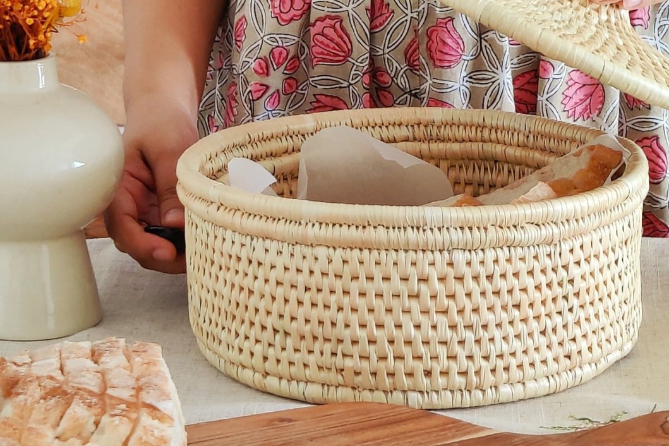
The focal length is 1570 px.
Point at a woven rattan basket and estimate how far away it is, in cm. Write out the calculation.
Pixel: (413, 268)
Edge pixels: (189, 264), (637, 271)
Size in the image = sqrt((637 - 189)**2 + (271 - 264)**2) = 448 px
Physical size ~ 25.0 cm
Distance from the camera = focal length * physical size / size in the image = 1570 * 25.0 / 448 = 87.6 cm
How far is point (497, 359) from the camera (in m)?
0.874
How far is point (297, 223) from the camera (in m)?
0.861
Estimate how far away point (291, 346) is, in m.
0.885
